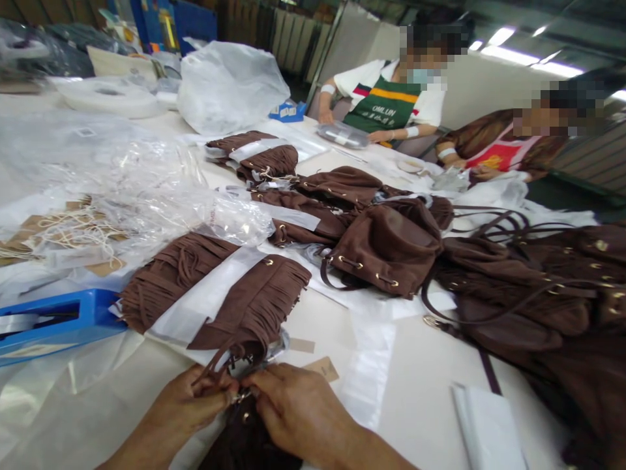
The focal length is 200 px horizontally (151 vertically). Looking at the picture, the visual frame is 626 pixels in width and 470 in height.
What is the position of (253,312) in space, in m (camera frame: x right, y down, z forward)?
(-0.084, 0.142, 0.270)

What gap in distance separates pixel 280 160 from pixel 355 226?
37.7cm

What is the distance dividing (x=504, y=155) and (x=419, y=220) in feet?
3.97

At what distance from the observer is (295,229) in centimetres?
44.9

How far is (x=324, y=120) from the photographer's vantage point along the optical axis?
1188 millimetres

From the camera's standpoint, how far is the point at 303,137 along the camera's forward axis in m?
0.98

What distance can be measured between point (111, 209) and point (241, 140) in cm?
49.7

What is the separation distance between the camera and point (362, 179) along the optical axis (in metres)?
0.65

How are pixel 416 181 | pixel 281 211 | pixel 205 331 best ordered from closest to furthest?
pixel 205 331 → pixel 281 211 → pixel 416 181

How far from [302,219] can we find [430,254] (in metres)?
0.32

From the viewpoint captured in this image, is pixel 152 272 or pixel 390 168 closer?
pixel 152 272

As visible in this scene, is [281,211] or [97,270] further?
[281,211]

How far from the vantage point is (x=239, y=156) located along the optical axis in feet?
1.91

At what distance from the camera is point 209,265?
0.30 m

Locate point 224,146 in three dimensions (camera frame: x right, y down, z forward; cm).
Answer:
(-27.0, -35.7, 59.1)

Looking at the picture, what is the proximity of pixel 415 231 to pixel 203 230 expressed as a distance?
46.5cm

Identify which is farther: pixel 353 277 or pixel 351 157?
pixel 351 157

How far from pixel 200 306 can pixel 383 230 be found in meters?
0.38

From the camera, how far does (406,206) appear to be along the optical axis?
0.60m

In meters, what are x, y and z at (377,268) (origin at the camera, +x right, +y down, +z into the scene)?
(0.126, 0.091, 0.436)

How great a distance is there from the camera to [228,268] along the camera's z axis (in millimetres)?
286

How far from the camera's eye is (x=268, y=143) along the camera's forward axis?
0.64 meters

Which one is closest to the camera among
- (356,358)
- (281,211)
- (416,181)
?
(356,358)
